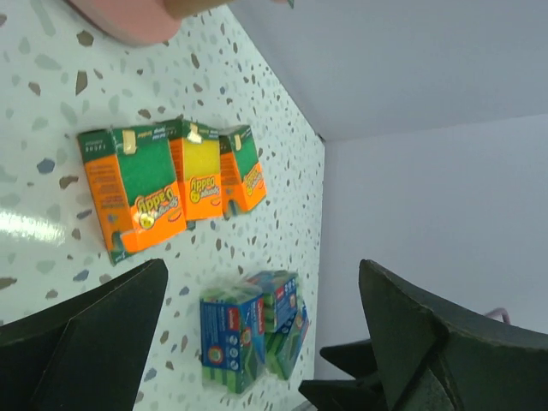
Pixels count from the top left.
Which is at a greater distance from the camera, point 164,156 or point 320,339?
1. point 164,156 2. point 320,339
2.

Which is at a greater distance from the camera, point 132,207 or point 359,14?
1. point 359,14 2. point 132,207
1.

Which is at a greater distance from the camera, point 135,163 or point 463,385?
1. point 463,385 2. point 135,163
2.

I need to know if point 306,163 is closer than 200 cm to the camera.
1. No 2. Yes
2.

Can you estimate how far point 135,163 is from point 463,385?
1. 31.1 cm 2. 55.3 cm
1.

